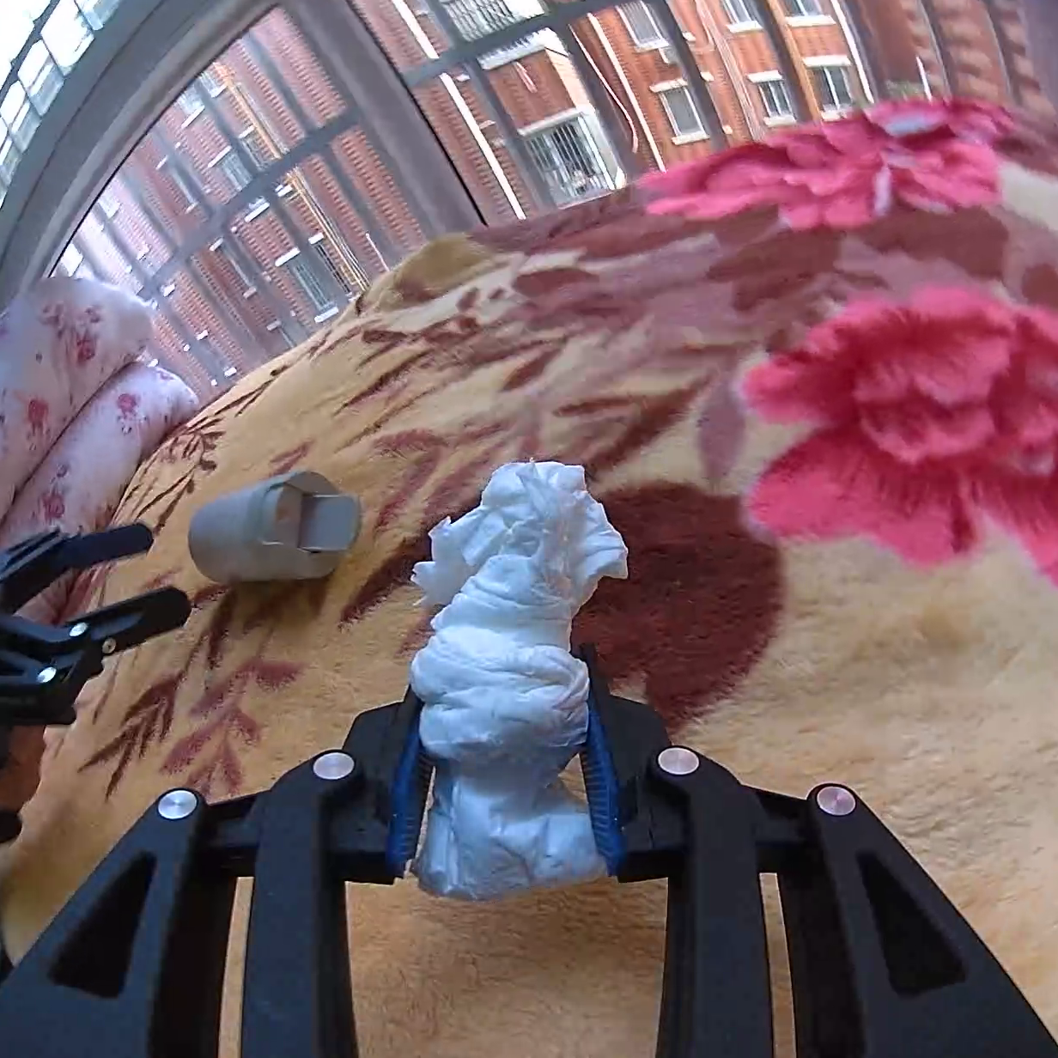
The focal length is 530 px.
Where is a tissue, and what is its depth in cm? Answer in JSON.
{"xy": [501, 684], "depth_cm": 9.3}
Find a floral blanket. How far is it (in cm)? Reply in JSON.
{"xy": [868, 377], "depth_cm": 16.5}
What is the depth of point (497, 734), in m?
0.088
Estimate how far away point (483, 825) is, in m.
0.083
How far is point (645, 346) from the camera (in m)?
0.246
